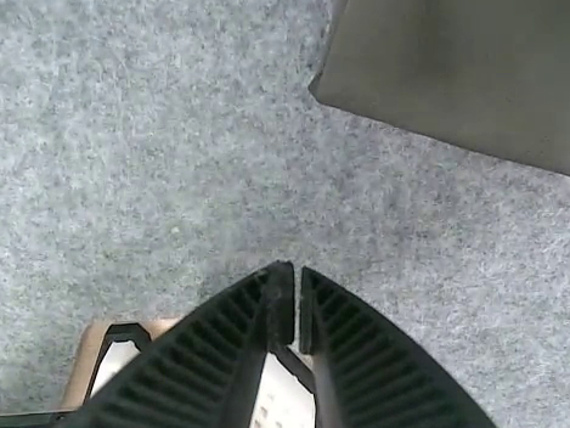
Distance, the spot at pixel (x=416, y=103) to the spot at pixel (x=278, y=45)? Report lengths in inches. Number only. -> 2.3
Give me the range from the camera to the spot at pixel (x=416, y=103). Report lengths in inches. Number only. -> 6.5
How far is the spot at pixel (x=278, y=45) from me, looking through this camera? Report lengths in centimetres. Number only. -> 19.3
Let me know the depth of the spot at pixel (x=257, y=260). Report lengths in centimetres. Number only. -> 23.5
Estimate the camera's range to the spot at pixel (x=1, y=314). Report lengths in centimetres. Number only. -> 26.3
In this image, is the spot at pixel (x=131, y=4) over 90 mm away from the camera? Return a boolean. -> True
